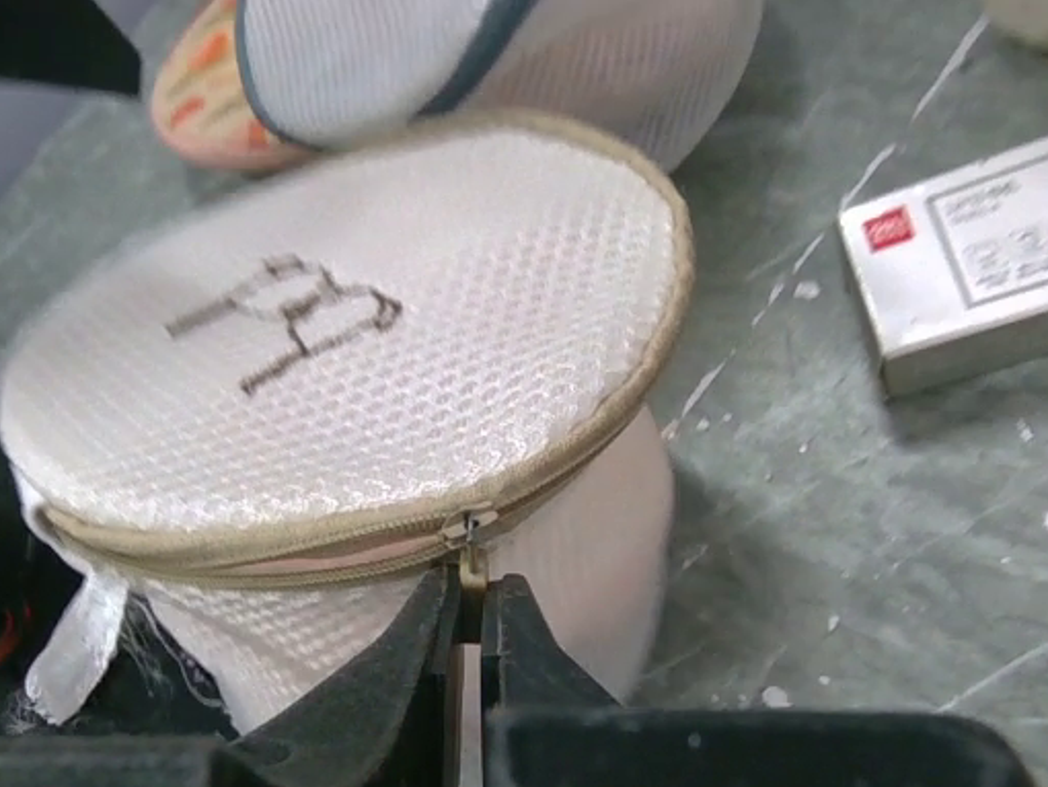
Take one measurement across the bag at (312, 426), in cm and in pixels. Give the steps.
Actual size: about 12.5 cm
Edge pixels: (9, 455), (644, 396)
Apparent size = sqrt((644 - 9)^2 + (455 - 396)^2) = 638 px
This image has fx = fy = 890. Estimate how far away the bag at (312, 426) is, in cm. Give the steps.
Distance from the camera = focal length * actual size / apparent size = 890 * 12.5 / 638 = 17.4 cm
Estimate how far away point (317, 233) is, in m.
0.214
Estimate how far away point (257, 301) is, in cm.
19.9
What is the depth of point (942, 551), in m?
0.264
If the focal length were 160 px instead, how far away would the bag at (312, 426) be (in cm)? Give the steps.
Distance from the camera = focal length * actual size / apparent size = 160 * 12.5 / 638 = 3.1 cm
